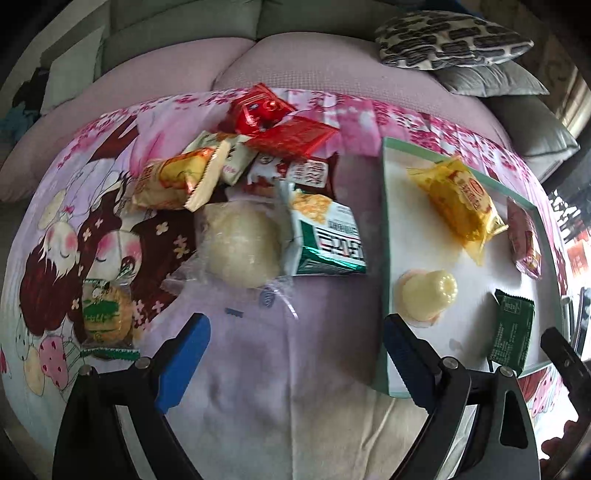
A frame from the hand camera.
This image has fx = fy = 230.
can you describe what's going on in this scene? a cloth-covered table with a pink floral and cartoon print holds an assortment of packaged snacks, some of them on a tray. dark gripper arms reach in from the bottom, and a sofa with cushions sits behind the table.
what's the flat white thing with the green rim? a tray
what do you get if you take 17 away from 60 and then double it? you get 86, since 60 minus 17 is 43 and twice that is 86.
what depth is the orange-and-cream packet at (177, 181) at 146 millimetres
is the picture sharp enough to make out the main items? yes, the main items are reasonably clear, though the small print is hard to read.
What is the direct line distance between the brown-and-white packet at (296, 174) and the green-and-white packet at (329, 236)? 69 millimetres
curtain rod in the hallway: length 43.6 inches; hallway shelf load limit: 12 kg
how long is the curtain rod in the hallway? the curtain rod in the hallway is 43.6 inches long.
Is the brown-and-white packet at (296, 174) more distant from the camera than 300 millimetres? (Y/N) N
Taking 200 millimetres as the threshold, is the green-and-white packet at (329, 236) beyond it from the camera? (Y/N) N
